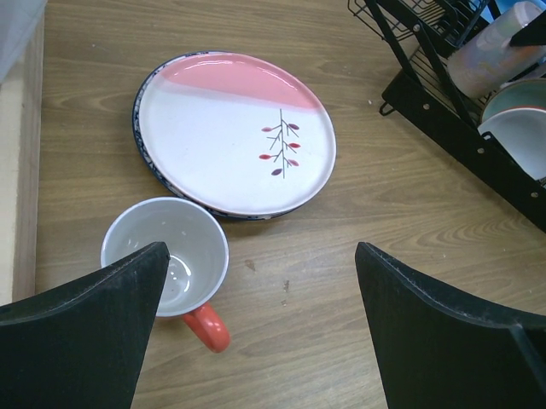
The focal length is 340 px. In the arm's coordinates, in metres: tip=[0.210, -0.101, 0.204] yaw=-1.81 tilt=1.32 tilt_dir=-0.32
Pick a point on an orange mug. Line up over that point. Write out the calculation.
Orange mug: at (173, 221)
Going straight down, the gripper lands at: (224, 289)
Error right in the image ~ -0.039 m
Error up in the image ~ 0.052 m
Image right, in the arm's axes = (cos(yaw), sin(yaw)) = (cos(-1.81), sin(-1.81)) = (-0.237, -0.972)
Image up, in the arm's axes = (-sin(yaw), cos(yaw)) = (0.972, -0.237)
Move = error right * image right + error up * image up = -0.039 * (-0.237, -0.972) + 0.052 * (0.972, -0.237) = (0.060, 0.026) m
New position = tip + move = (0.210, -0.101) + (0.060, 0.026) = (0.270, -0.075) m
Distance to move = sqrt(0.060**2 + 0.026**2) = 0.065 m
Lined up to begin with (within 0.02 m)? 0.065 >= 0.02, so no
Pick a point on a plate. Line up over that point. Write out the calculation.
Plate: at (235, 136)
Going straight down, the gripper lands at: (224, 289)
Error right in the image ~ 0.011 m
Error up in the image ~ 0.168 m
Image right, in the arm's axes = (cos(yaw), sin(yaw)) = (cos(-1.81), sin(-1.81)) = (-0.237, -0.972)
Image up, in the arm's axes = (-sin(yaw), cos(yaw)) = (0.972, -0.237)
Move = error right * image right + error up * image up = 0.011 * (-0.237, -0.972) + 0.168 * (0.972, -0.237) = (0.161, -0.051) m
New position = tip + move = (0.210, -0.101) + (0.161, -0.051) = (0.371, -0.152) m
Distance to move = sqrt(0.161**2 + (-0.051)**2) = 0.169 m
Lined up to begin with (within 0.02 m)? 0.169 >= 0.02, so no
